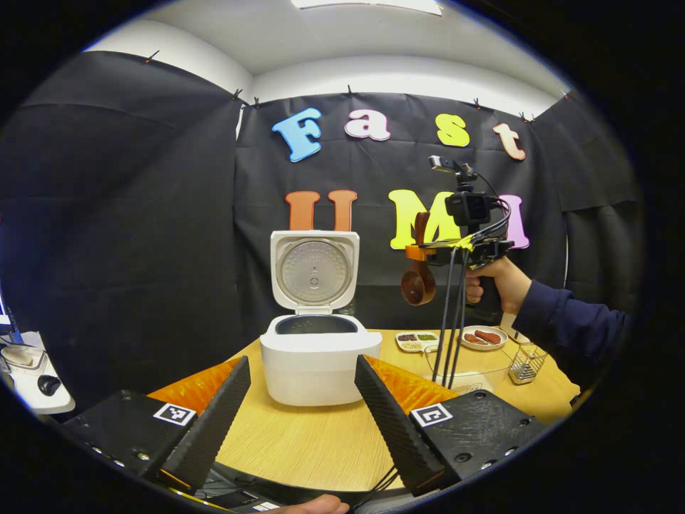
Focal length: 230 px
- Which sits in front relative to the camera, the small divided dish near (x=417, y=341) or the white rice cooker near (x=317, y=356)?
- The white rice cooker.
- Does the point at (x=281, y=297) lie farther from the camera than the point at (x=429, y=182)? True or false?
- False.
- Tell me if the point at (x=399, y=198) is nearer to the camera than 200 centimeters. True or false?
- True.
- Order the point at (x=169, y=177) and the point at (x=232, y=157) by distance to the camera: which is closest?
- The point at (x=169, y=177).
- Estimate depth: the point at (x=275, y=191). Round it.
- 97 centimeters.
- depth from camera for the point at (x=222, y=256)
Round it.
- 88 centimeters.
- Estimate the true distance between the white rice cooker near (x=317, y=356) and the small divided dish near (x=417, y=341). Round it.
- 47 centimeters.
